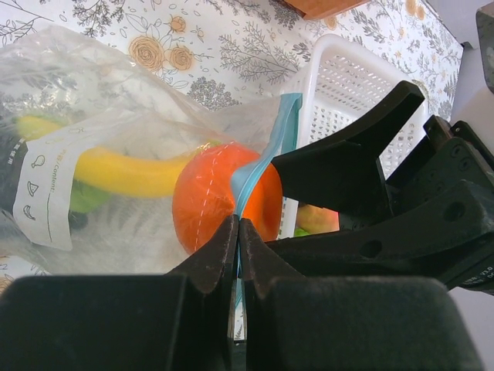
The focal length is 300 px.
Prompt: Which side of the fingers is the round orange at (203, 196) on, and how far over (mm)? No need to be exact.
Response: left 19 mm

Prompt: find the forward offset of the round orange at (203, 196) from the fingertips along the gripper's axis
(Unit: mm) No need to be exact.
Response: about 19 mm

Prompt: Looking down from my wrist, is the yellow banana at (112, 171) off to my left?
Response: yes

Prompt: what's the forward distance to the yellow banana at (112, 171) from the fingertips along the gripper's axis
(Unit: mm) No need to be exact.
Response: about 96 mm

